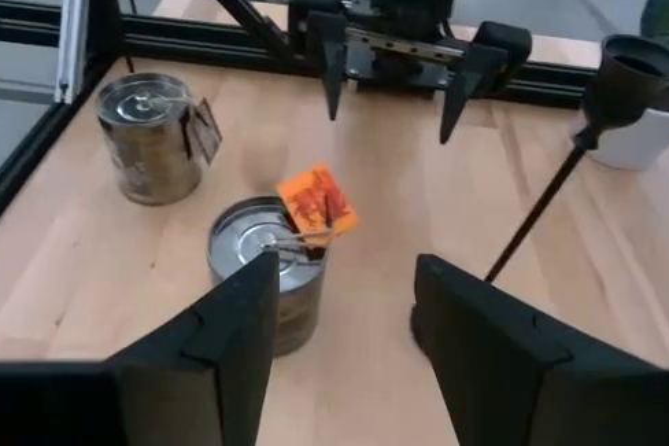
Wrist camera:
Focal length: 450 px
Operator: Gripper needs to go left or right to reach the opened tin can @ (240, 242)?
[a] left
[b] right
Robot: [a]
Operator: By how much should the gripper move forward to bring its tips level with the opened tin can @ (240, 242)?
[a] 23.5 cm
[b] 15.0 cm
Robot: [b]
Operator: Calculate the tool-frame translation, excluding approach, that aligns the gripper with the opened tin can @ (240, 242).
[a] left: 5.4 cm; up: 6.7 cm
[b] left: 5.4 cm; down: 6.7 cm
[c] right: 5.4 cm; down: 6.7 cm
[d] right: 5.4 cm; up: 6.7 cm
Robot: [b]
